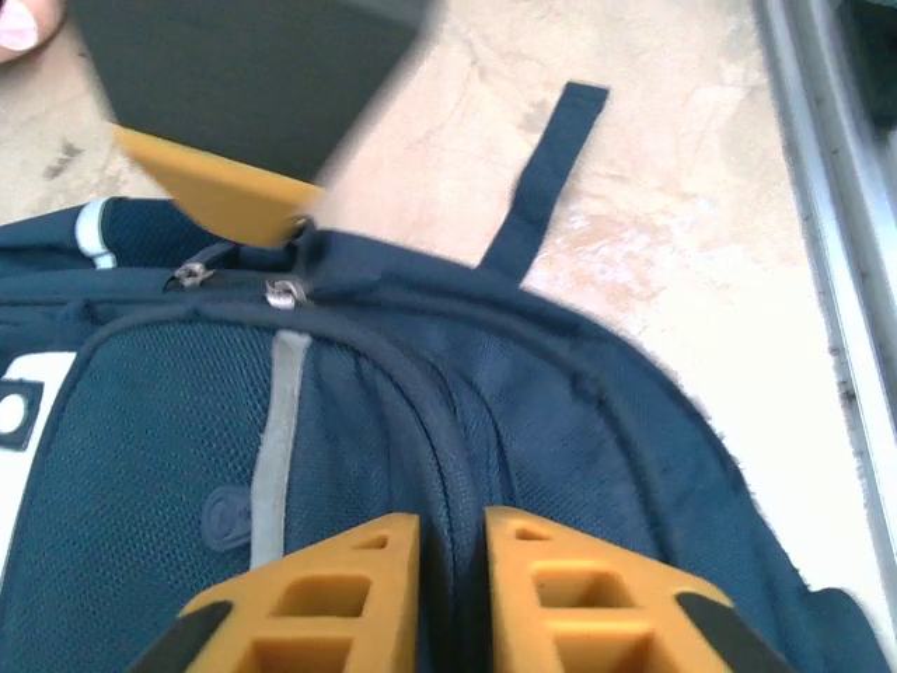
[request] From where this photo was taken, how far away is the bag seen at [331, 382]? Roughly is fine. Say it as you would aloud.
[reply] Thirteen centimetres
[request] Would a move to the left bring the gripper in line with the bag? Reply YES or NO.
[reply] YES
